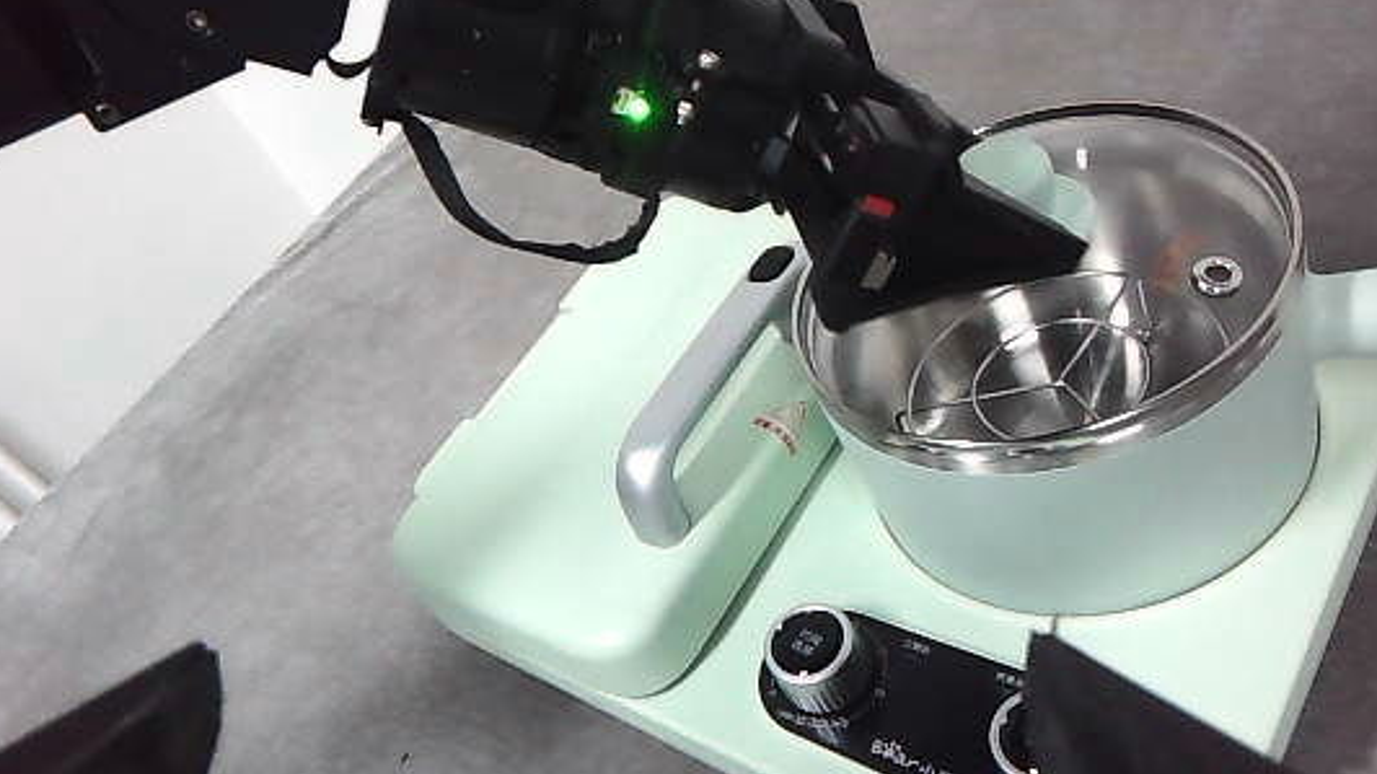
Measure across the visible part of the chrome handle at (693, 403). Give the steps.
Actual size ≈ 12.5 cm
Edge pixels: (635, 532), (762, 254)
Apparent size = sqrt((762 - 635)^2 + (532 - 254)^2) = 306 px
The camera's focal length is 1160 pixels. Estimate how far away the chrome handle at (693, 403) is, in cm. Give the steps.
Depth = focal length * actual size / apparent size = 1160 * 12.5 / 306 = 47.4 cm
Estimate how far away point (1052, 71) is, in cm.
68.4
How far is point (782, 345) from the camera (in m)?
0.48
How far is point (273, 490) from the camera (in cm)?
75.7
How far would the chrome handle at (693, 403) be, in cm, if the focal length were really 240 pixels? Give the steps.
Depth = focal length * actual size / apparent size = 240 * 12.5 / 306 = 9.8 cm
